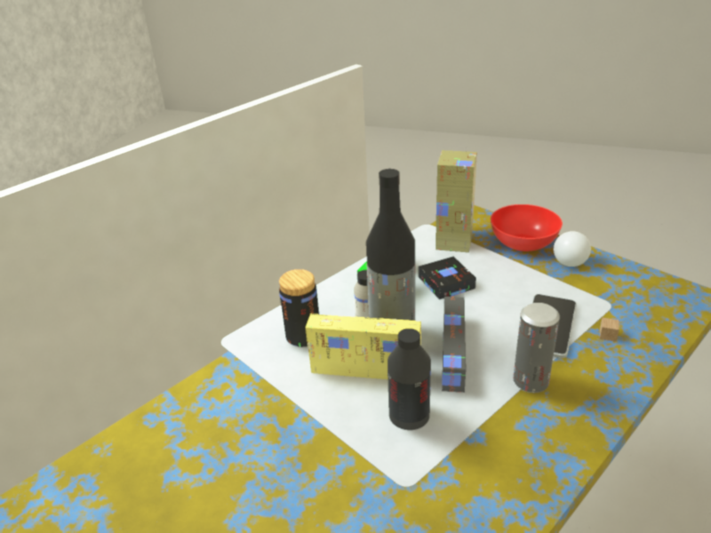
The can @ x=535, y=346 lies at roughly ninety-one centimetres from the camera.
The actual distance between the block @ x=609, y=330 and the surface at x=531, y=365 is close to twenty centimetres.
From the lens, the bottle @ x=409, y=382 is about eighty-six centimetres away.
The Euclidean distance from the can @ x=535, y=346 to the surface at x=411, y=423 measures twenty-one centimetres.
